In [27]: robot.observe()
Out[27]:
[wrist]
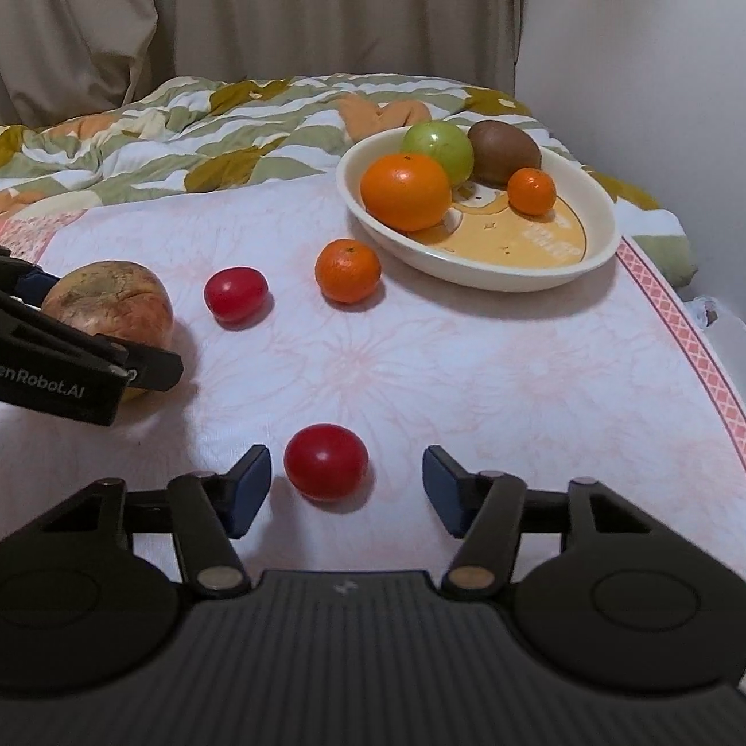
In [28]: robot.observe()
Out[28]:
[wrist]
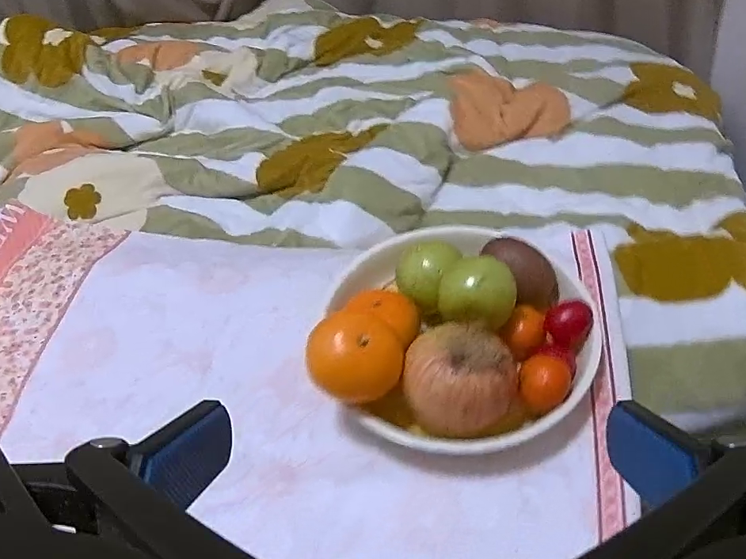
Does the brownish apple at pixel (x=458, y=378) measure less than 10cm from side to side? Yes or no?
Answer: Yes
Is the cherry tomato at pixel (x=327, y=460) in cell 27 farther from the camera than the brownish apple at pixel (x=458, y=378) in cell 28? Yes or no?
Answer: No
